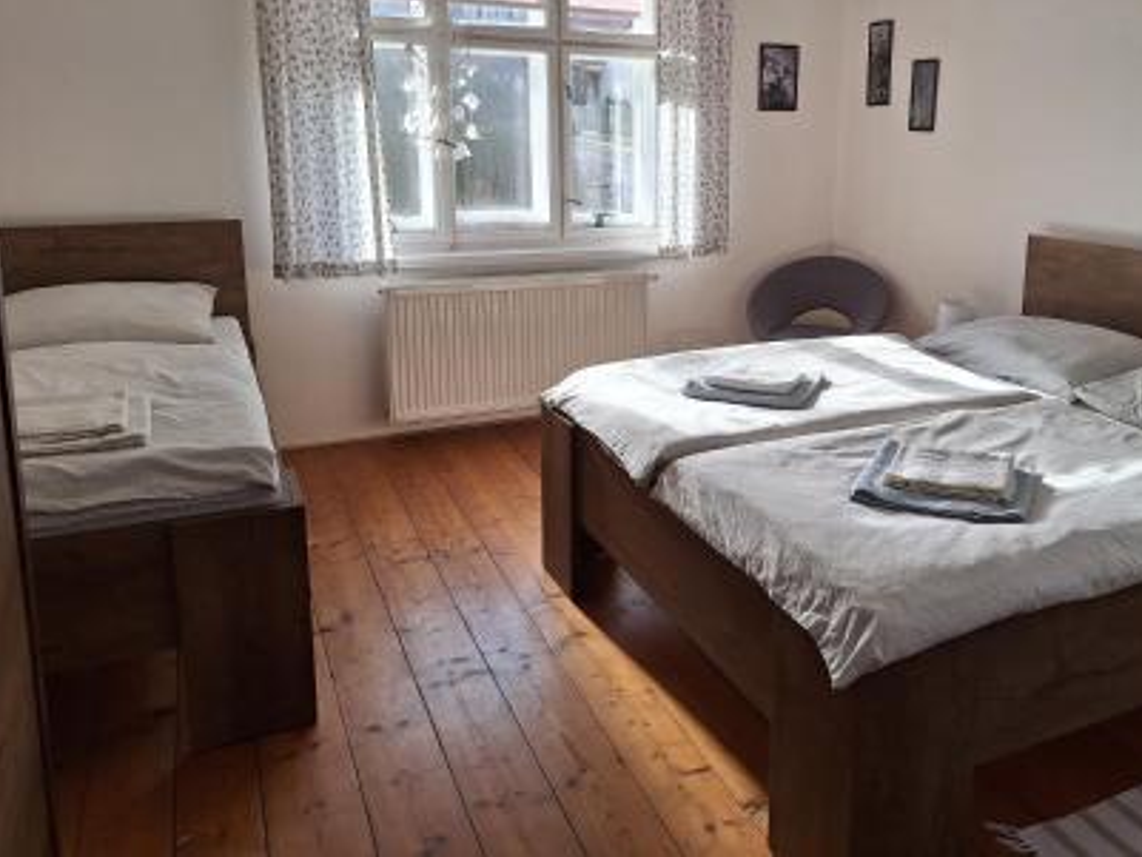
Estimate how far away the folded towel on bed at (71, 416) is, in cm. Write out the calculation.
Edge pixels: (15, 421), (127, 411)
True span ≈ 24.6 cm
Span in the image = √((127 - 15)² + (421 - 411)²) = 112 px
Focal length ≈ 990 px
Depth = focal length × true span / span in the image = 990 × 24.6 / 112 = 217.4 cm
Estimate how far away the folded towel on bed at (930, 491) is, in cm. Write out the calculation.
Edge pixels: (862, 469), (1041, 496)
True span ≈ 36.8 cm
Span in the image = √((1041 - 862)² + (496 - 469)²) = 181 px
Depth = focal length × true span / span in the image = 990 × 36.8 / 181 = 201.3 cm
